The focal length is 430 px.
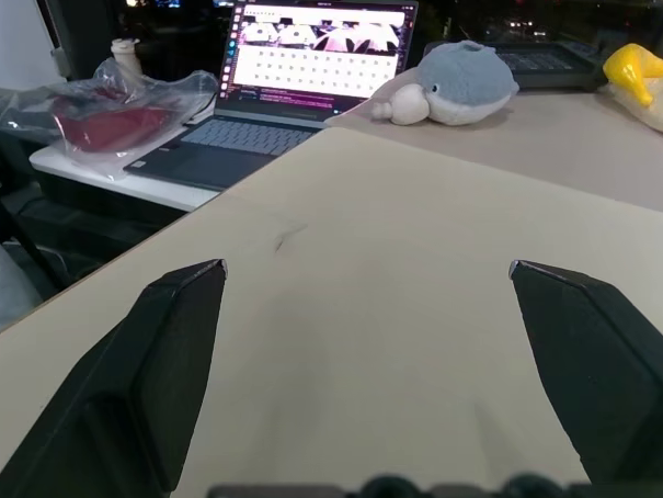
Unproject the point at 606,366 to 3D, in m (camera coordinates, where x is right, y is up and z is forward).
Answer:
(0.044, -0.019, 0.068)

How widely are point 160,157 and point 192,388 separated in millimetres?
496

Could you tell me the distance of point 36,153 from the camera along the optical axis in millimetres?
598

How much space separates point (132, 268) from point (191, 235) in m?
0.037

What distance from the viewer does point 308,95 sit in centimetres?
66.6

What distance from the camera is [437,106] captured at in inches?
14.27

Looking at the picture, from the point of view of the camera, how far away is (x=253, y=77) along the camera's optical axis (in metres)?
0.675

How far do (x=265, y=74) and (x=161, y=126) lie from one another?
18.4cm

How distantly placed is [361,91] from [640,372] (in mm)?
650

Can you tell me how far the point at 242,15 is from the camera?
68.3 centimetres

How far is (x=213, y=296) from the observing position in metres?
0.097

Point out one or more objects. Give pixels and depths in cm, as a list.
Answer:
- grey-blue plush whale (454, 83): 35.1 cm

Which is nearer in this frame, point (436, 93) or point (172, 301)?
point (172, 301)

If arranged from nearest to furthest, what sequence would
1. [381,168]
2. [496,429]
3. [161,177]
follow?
[496,429]
[381,168]
[161,177]

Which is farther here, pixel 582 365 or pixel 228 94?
pixel 228 94

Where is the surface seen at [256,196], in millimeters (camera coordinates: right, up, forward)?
(-48, 34, 280)

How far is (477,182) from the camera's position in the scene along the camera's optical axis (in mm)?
306

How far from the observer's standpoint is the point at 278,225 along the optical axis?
0.254m
